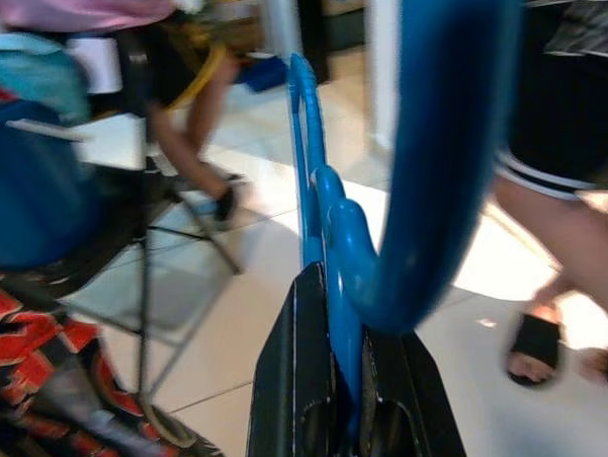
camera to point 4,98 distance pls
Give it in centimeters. 64.4
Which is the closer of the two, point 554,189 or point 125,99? point 554,189
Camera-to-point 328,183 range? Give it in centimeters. 9.6
